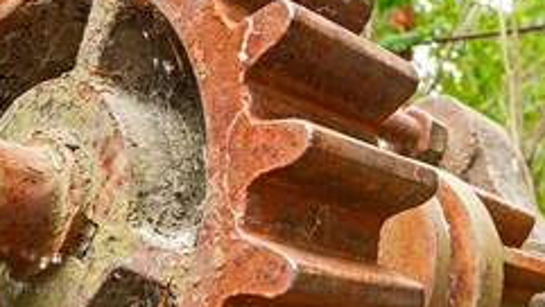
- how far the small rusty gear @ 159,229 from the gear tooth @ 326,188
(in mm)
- 88 millimetres.
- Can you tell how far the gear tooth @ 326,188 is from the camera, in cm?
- 61.0 centimetres.
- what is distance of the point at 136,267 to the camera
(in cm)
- 62.9 centimetres.
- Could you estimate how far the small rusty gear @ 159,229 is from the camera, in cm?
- 64.2 centimetres.
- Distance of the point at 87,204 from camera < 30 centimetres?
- No.
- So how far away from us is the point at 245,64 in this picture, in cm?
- 59.8 centimetres.
